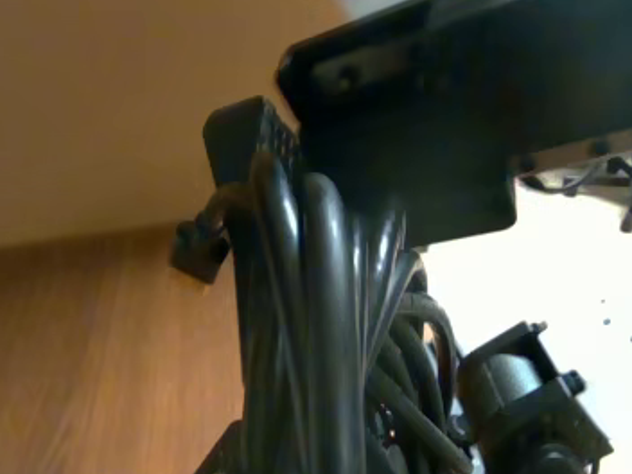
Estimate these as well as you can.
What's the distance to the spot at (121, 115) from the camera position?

It's roughly 78.2 cm from the lens.

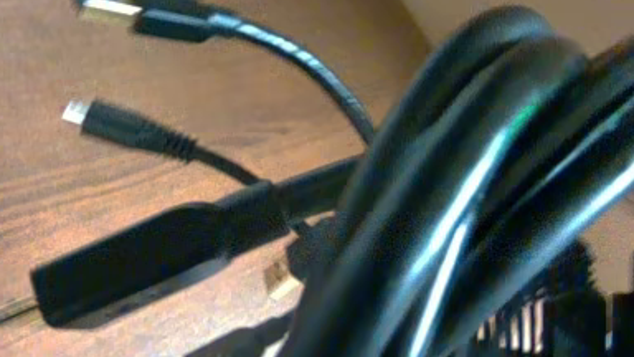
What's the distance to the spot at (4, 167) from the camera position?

It's roughly 36.0 cm from the lens.

